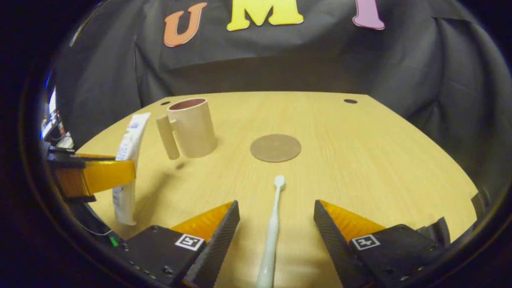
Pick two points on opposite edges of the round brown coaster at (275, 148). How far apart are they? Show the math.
Physical size ≈ 8.9 cm
Edge pixels: (250, 148), (300, 148)
Size in the image = 300 − 250 = 50 px
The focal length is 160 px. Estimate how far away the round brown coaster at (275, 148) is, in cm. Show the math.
Distance from the camera = focal length × physical size / size in the image = 160 × 8.9 / 50 = 28.5 cm
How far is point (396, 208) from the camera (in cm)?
13.5
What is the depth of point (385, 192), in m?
0.164
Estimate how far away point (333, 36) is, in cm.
50.5
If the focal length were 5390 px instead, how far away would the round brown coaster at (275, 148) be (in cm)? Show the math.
Distance from the camera = focal length × physical size / size in the image = 5390 × 8.9 / 50 = 959.4 cm
